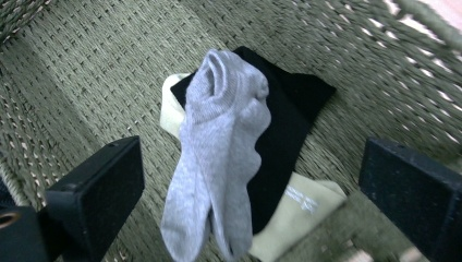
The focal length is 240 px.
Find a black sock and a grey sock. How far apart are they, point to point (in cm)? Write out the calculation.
Black sock: pixel (301, 93), depth ≈ 21.0 cm
Grey sock: pixel (227, 121), depth ≈ 16.6 cm
Gap in the image plane ≈ 7.1 cm
Depth gap = 21.0 - 16.6 = 4.4 cm
Total distance = sqrt(gap in the image plane^2 + depth gap^2) = sqrt(7.1^2 + 4.4^2) = 8.4 cm
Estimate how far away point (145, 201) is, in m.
0.231
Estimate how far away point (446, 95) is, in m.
0.123
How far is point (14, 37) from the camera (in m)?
0.279
